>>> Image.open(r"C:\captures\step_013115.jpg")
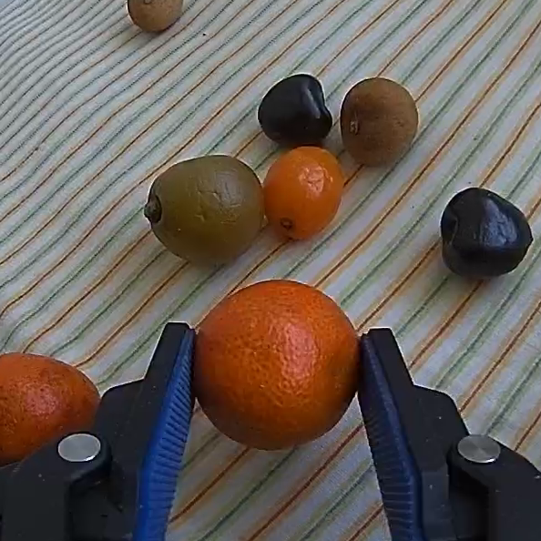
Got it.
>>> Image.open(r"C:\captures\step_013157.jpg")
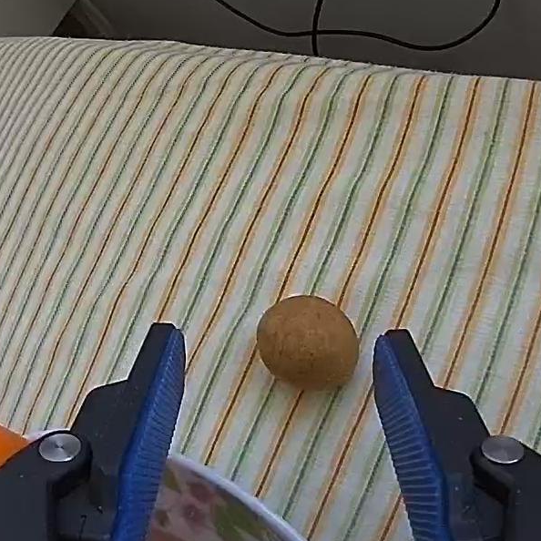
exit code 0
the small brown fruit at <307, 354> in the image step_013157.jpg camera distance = 14.3 centimeters
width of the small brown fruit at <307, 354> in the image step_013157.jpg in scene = 2.8 centimeters
